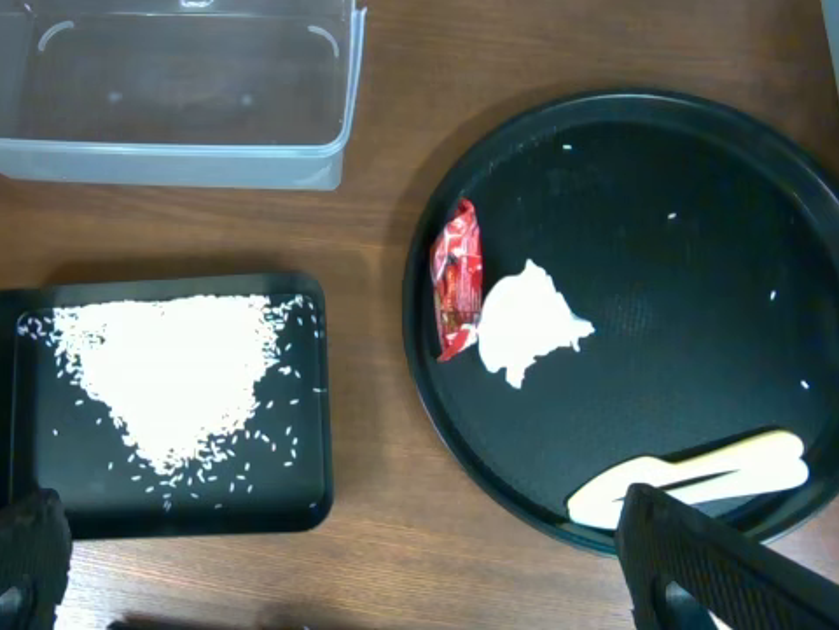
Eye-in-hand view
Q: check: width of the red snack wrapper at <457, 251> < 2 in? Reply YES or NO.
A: YES
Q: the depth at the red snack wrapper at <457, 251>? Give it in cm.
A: Around 42.2 cm.
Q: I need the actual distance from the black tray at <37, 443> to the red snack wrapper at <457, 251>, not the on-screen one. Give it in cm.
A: It comes to 35.8 cm.
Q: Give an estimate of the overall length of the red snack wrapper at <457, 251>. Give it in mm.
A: About 100 mm, I think.
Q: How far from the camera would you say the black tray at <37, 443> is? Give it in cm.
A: 44.3 cm.
